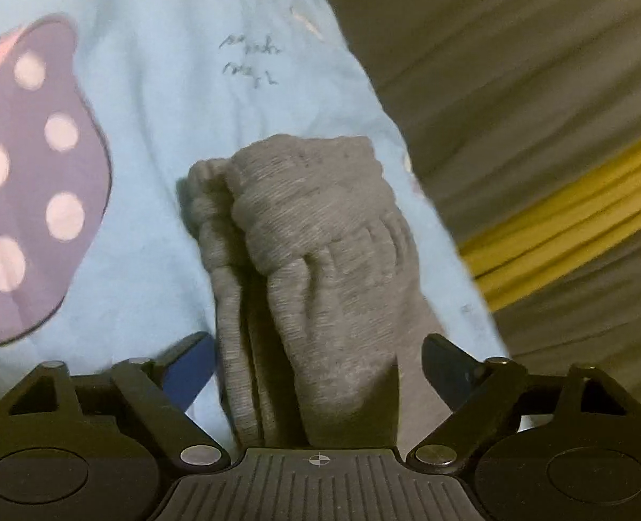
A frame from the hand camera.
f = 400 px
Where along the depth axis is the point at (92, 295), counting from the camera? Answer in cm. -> It's about 11.3 centimeters away.
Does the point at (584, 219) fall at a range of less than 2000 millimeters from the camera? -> yes
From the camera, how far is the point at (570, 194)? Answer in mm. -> The camera is 1025 millimeters from the point at (570, 194).
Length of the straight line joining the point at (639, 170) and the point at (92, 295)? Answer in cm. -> approx 132.0 centimeters
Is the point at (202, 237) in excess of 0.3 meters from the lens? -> no
